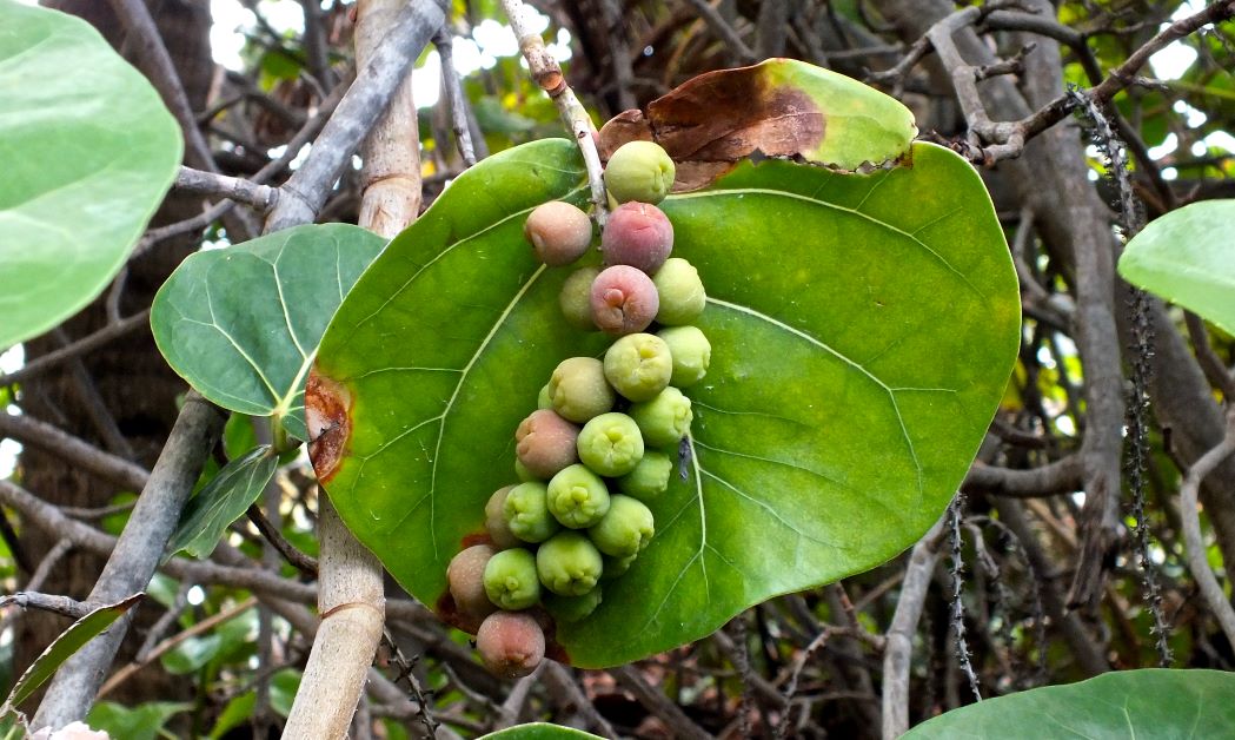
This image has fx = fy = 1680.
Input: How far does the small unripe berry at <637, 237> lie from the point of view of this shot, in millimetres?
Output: About 371 millimetres
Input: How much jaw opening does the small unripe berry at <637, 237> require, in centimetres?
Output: About 1.6 centimetres
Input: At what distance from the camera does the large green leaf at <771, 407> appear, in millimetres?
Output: About 416 millimetres
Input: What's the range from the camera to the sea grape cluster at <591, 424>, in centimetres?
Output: About 36.9 centimetres
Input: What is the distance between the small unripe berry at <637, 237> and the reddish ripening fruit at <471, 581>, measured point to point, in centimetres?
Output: About 9.0 centimetres
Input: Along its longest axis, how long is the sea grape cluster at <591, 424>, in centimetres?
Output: About 12.3 centimetres
